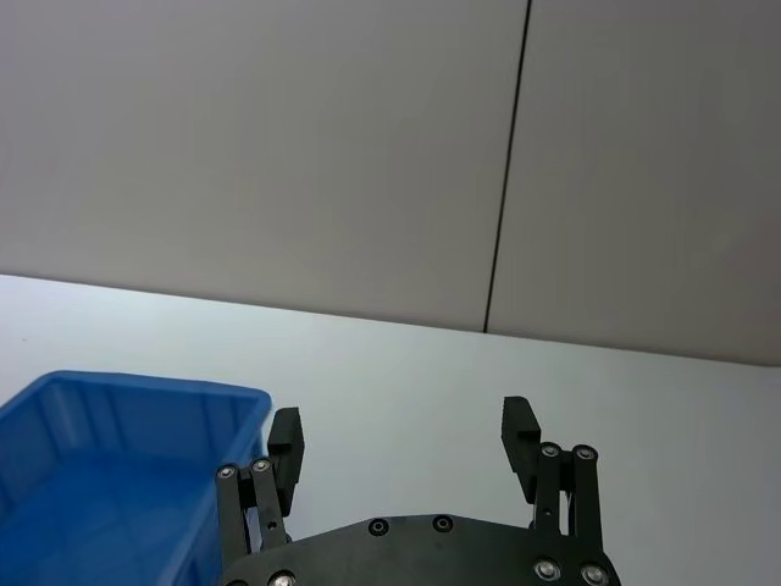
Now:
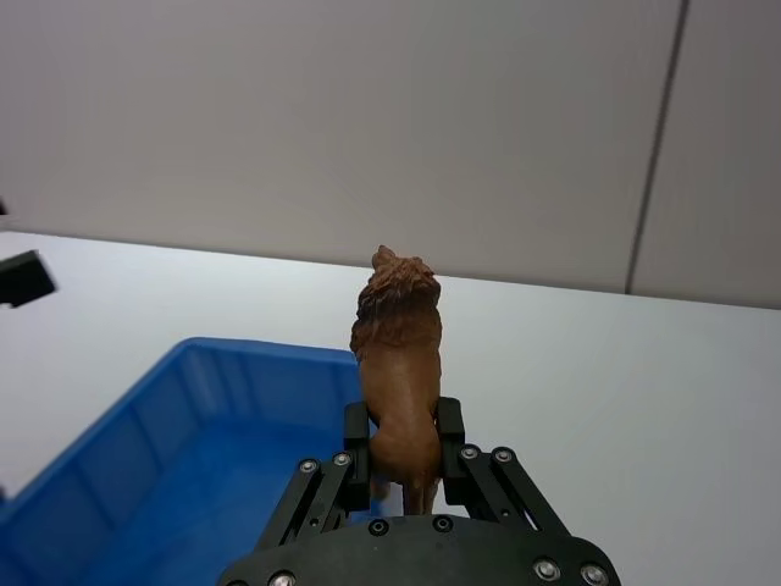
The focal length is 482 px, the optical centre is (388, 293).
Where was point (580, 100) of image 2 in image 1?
[438, 166]
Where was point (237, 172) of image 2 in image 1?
[121, 207]
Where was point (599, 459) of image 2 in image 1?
[442, 476]
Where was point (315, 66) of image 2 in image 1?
[204, 114]
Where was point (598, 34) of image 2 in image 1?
[451, 114]
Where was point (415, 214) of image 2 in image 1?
[298, 255]
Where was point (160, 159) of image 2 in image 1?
[37, 188]
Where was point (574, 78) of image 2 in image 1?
[433, 147]
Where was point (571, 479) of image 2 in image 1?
[417, 494]
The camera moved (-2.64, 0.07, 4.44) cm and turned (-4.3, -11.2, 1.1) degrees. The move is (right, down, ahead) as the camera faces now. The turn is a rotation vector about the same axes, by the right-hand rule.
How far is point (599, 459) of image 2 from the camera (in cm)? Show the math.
In image 1: (442, 476)
Lens distortion: small
Corrected for the turn = (442, 476) rotated by (4.3, 11.2, -1.1) degrees = (541, 440)
Disparity in x = 541 − 599 = -58 px
Pixels from centre = 541 − 388 = 153 px
Depth = (focal length × move right − pixels from centre × move ahead) / disparity = (482 × (-2.64) − 153 × 4.44) / (-58) = (-1272.48 − 679.32) / (-58) = -1951.8 / (-58) = 33.7 cm
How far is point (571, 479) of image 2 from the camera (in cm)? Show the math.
In image 1: (417, 494)
Lens distortion: small
Corrected for the turn = (417, 494) rotated by (4.3, 11.2, -1.1) degrees = (515, 457)
Disparity in x = 515 − 571 = -56 px
Pixels from centre = 515 − 388 = 127 px
Depth = (focal length × move right − pixels from centre × move ahead) / disparity = (482 × (-2.64) − 127 × 4.44) / (-56) = (-1272.48 − 563.88) / (-56) = -1836.36 / (-56) = 32.8 cm
